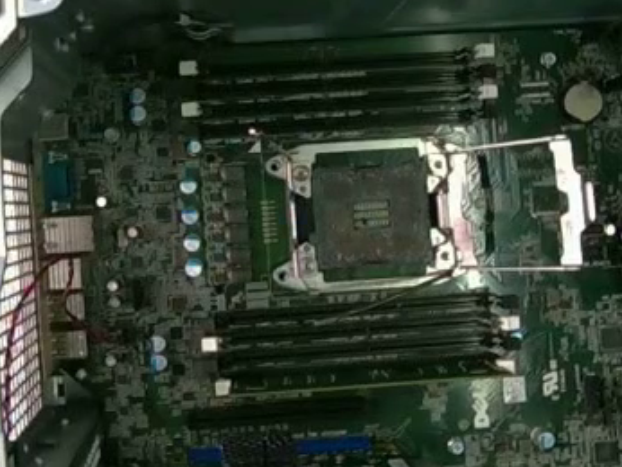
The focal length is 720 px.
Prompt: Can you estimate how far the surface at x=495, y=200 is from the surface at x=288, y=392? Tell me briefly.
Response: They're about 145 millimeters apart.

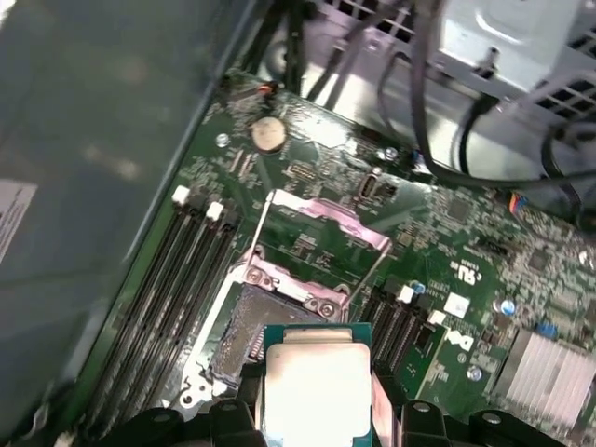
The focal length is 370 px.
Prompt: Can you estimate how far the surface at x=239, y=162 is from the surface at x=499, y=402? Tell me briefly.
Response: They're about 212 millimeters apart.

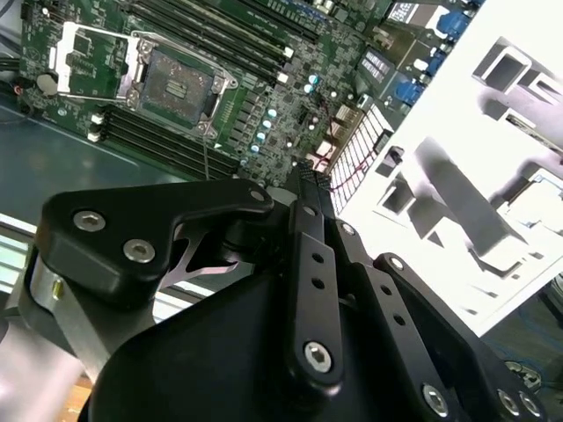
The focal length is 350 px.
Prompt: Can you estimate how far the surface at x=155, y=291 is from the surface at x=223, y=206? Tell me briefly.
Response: They're about 34 millimeters apart.

